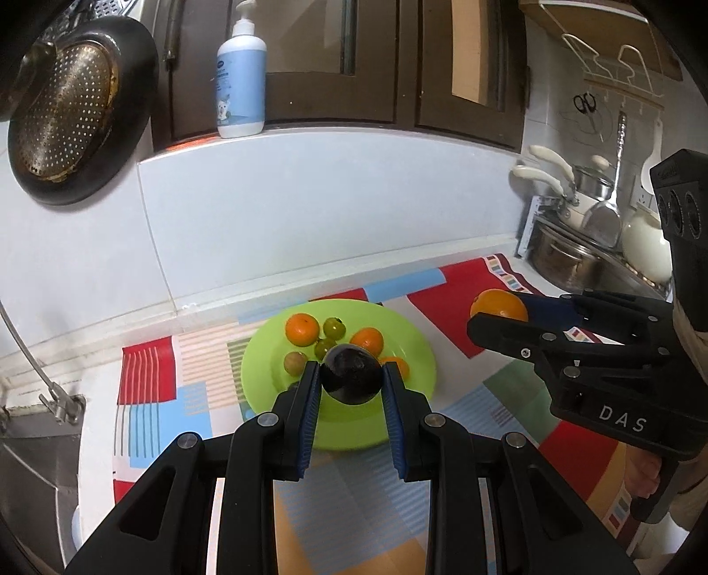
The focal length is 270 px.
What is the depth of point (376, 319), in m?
0.357
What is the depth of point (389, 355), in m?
0.317
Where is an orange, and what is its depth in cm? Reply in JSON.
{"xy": [498, 302], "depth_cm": 12.9}
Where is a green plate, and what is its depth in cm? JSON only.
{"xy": [343, 426], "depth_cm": 23.6}
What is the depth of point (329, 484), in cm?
19.6
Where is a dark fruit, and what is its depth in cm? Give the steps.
Position in the image: (350, 374)
Edge pixels: (324, 359), (379, 391)
Apparent size = √((379 − 324)² + (391 − 359)²) = 64 px
Physical size ≈ 2.8 cm
Depth = focal length × physical size ÷ apparent size = 270 × 2.8 ÷ 64 = 11.8 cm
